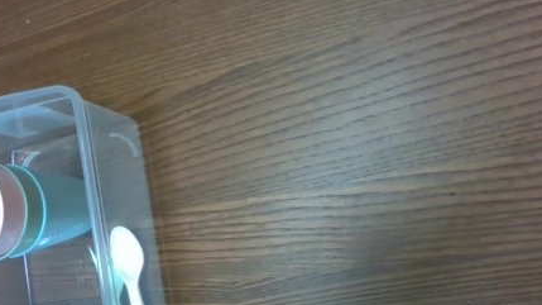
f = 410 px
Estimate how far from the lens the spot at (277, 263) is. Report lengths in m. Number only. 0.355
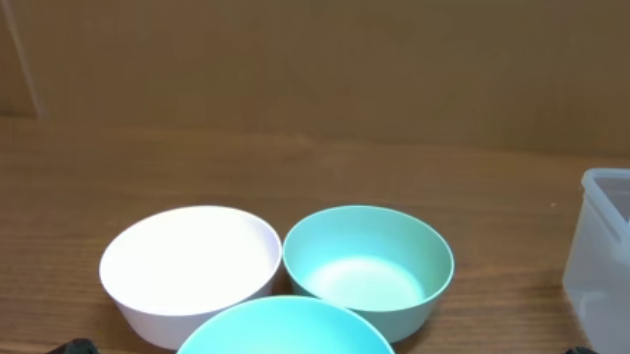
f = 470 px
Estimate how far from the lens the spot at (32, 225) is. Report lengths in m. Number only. 0.432
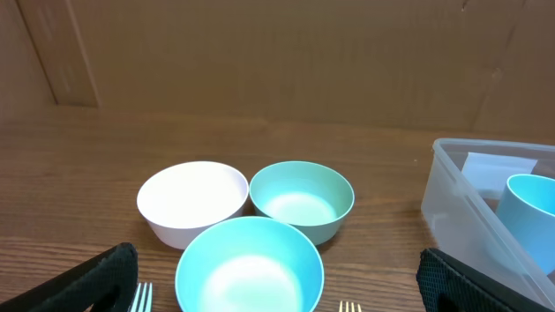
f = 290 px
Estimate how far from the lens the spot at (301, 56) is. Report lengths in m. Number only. 0.553
